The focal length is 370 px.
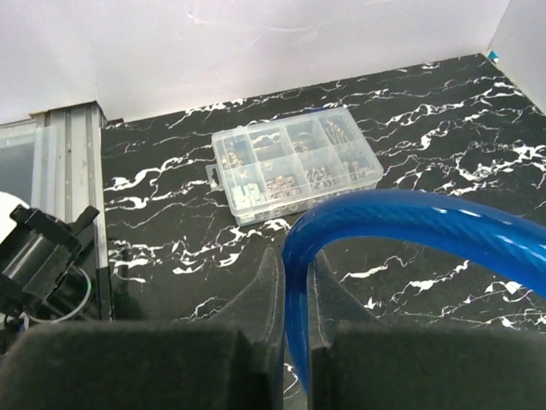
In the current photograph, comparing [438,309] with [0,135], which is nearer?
[438,309]

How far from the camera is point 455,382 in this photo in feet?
0.10

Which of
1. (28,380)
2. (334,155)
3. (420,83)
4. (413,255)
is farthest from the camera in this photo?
(420,83)

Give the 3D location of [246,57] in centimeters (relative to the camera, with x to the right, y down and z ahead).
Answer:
(-4.0, -23.5, 59.7)

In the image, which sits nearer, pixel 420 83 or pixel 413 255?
pixel 413 255

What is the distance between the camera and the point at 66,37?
51.3 cm

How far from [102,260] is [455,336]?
477 millimetres

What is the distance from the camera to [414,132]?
1.861 feet

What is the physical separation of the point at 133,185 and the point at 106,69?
0.18 m

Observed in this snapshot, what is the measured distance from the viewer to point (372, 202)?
8.8 cm

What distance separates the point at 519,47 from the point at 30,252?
788 mm

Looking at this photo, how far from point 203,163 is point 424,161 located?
1.061 ft

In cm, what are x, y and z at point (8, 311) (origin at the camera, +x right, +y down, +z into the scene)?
(-21.2, 8.6, 31.3)

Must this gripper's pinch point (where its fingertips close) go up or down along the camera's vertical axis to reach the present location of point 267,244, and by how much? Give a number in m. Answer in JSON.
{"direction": "down", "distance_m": 0.029}

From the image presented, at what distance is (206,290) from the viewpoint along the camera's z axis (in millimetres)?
430

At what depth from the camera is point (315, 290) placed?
0.10 m

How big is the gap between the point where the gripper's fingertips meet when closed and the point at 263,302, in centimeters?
6.0

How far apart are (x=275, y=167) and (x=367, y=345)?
454mm

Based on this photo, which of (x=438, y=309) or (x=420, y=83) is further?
(x=420, y=83)

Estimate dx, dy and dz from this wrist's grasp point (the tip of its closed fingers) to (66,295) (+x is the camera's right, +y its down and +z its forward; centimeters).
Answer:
(-21.3, 6.9, 23.0)

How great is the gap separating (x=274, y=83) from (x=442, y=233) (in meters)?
0.59

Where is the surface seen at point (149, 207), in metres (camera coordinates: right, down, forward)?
(-0.160, 0.003, 0.498)

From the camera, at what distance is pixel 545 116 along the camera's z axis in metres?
0.58

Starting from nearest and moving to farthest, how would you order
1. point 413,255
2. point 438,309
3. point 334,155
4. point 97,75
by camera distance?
point 438,309 < point 413,255 < point 334,155 < point 97,75

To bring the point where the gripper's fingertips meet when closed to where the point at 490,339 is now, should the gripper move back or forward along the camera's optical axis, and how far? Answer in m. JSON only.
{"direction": "back", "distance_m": 0.117}

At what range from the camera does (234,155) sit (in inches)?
19.41

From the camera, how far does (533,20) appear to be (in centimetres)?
59.7
